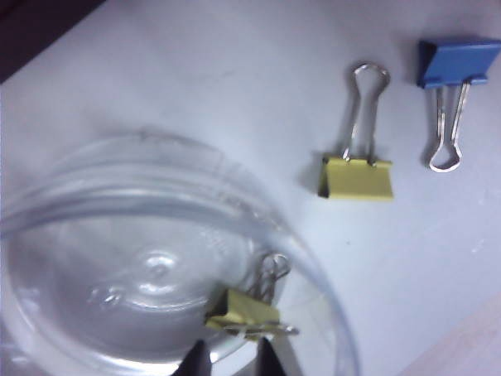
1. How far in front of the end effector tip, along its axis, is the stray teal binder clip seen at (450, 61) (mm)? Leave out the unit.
72
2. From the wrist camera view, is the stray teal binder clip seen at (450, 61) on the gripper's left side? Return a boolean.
False
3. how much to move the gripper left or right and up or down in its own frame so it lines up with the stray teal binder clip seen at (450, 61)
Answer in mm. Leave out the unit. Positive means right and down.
[69, -58]
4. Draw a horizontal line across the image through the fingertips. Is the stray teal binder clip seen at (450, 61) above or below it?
Above
